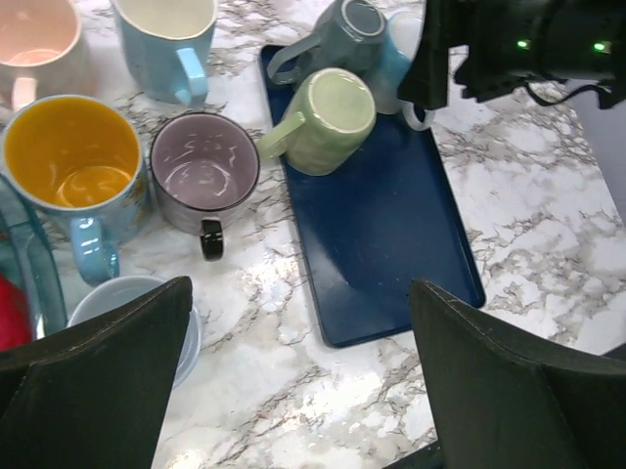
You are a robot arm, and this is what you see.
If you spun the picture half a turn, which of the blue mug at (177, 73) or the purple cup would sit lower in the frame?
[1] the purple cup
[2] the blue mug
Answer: [2] the blue mug
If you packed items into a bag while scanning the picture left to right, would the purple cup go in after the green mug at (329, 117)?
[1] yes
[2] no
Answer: [2] no
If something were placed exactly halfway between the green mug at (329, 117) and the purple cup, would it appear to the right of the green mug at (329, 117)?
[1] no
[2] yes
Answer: [1] no
